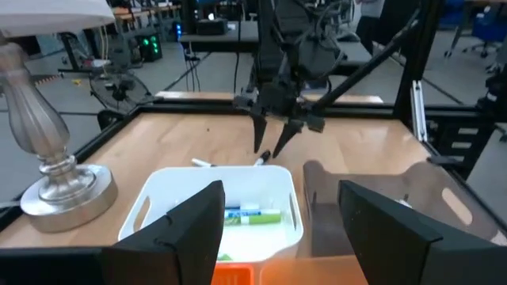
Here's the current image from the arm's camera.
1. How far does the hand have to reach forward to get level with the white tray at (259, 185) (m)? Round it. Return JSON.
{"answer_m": 0.24}
